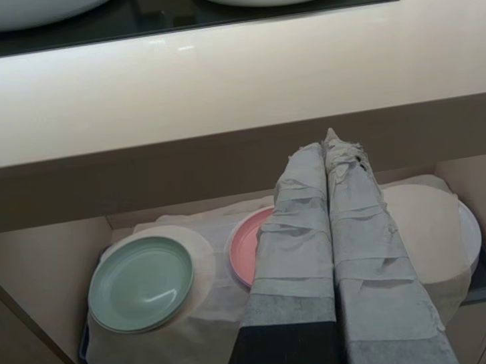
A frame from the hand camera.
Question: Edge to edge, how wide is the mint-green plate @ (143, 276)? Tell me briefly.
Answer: It's about 0.191 metres across.

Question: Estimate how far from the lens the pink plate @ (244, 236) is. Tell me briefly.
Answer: Roughly 0.843 metres.

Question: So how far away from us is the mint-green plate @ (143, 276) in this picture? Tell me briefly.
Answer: It's 0.800 metres away.

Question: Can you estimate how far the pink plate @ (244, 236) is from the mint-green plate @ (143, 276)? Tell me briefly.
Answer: 0.203 metres or so.

